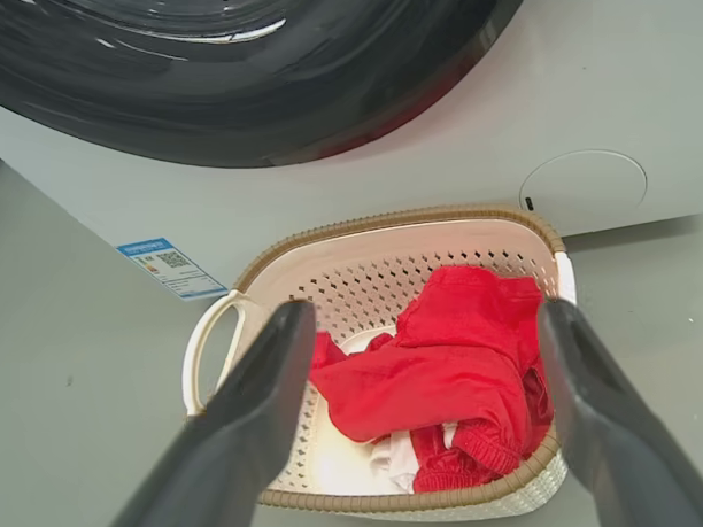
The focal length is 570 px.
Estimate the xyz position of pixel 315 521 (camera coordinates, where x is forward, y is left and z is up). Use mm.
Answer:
(515, 32, -235)

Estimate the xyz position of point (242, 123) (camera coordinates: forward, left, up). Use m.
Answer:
(0.447, 0.077, 0.103)

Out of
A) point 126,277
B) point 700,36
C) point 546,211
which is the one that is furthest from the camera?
point 126,277

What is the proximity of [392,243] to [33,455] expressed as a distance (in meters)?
0.592

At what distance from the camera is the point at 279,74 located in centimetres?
42.2

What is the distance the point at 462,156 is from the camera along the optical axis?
1.556 ft

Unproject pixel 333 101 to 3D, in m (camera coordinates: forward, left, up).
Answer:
(0.420, 0.010, 0.115)

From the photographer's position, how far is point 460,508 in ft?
1.145

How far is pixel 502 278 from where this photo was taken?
461 mm

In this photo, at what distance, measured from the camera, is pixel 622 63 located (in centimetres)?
39.5

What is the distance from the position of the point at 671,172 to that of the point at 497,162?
0.495 feet

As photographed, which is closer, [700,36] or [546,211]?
[700,36]

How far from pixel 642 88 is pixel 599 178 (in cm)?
8.7

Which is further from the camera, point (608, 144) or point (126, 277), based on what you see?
point (126, 277)

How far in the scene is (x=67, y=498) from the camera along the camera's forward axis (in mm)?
702

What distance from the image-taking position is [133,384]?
77.8 cm

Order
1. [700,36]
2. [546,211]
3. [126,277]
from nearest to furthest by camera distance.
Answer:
[700,36] < [546,211] < [126,277]

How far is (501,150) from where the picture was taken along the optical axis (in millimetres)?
463

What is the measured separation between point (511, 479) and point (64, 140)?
1.509ft

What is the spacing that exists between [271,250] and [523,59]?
0.268 m

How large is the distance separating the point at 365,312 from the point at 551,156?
22.2cm

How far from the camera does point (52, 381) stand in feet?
2.833
